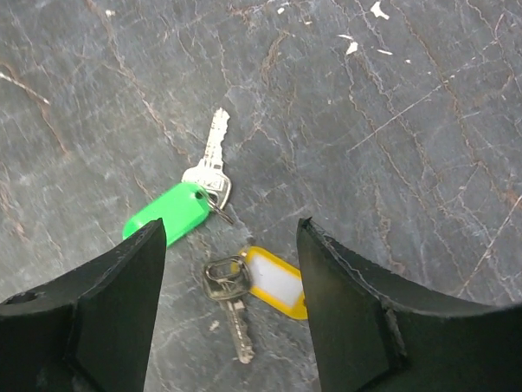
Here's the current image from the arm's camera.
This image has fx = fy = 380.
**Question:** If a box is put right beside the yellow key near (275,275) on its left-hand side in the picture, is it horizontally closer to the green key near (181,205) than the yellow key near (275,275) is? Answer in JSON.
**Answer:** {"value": "yes"}

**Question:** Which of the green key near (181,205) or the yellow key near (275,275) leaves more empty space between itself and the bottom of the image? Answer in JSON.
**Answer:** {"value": "the green key"}

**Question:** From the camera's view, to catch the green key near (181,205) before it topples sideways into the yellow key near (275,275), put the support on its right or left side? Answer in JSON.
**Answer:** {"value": "right"}

